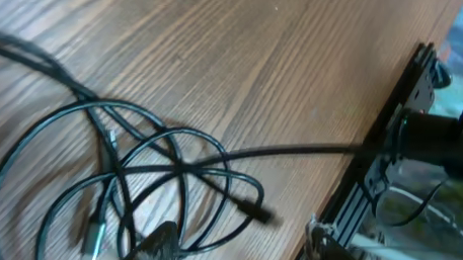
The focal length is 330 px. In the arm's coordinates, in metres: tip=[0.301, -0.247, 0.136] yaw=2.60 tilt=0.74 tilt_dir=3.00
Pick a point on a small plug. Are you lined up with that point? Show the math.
Small plug: pixel (91, 245)
Going straight down, the gripper lands at: (92, 141)
Error right in the picture ≈ -0.006 m
Error up in the picture ≈ -0.070 m
Picture right, in the arm's axes = (cos(yaw), sin(yaw)) = (cos(2.60), sin(2.60)) = (-0.857, 0.516)
Picture up, in the arm's axes = (-sin(yaw), cos(yaw)) = (-0.516, -0.857)
Move = error right * picture right + error up * picture up = -0.006 * (-0.857, 0.516) + (-0.070) * (-0.516, -0.857) = (0.041, 0.057) m
Target = tip + move = (0.301, -0.247) + (0.041, 0.057) = (0.342, -0.190) m
Distance to move = sqrt(0.041^2 + 0.057^2) = 0.070 m
Lined up (within 0.02 m)? 0.070 >= 0.02, so no
